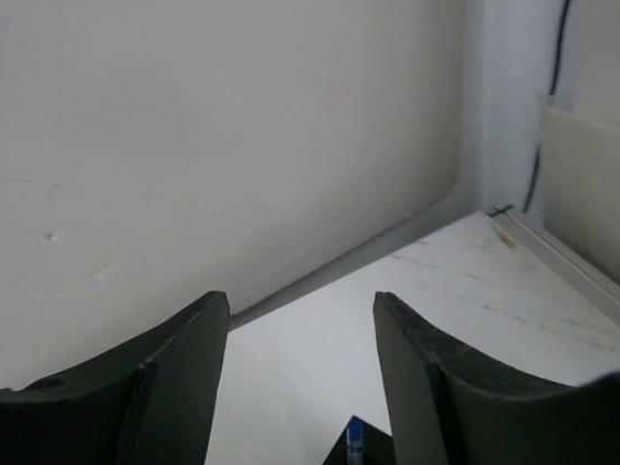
1. Does the blue pen appear on the right-hand side relative to the gripper? Return JSON.
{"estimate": true}
